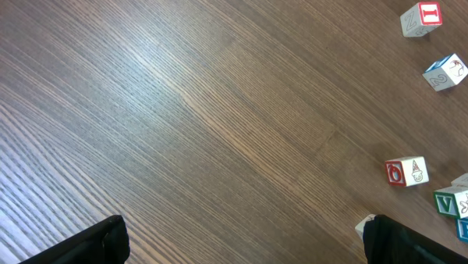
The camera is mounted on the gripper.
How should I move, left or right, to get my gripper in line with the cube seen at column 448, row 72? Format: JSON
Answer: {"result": "right"}
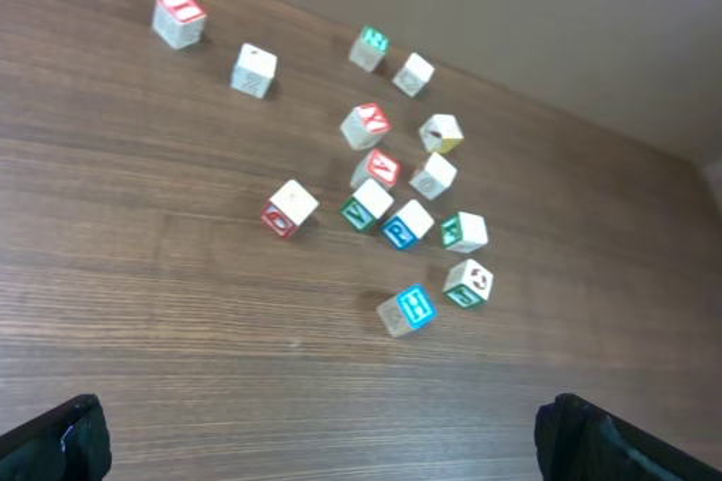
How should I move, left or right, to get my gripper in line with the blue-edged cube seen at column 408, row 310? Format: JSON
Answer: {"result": "right"}
